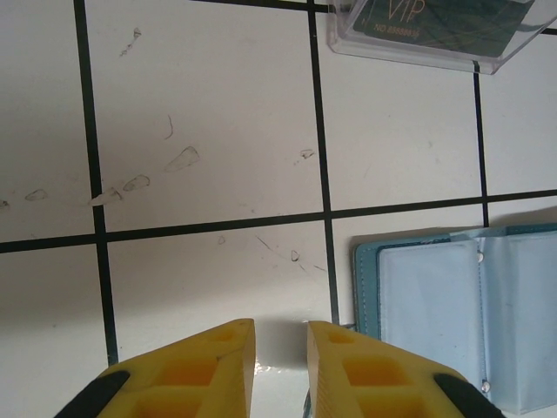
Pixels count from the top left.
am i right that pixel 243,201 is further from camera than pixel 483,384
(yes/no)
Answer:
no
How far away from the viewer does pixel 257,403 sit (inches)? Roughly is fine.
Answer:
6
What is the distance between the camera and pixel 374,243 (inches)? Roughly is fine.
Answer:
7
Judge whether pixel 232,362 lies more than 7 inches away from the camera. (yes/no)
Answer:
no
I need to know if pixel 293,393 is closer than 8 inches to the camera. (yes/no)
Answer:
yes
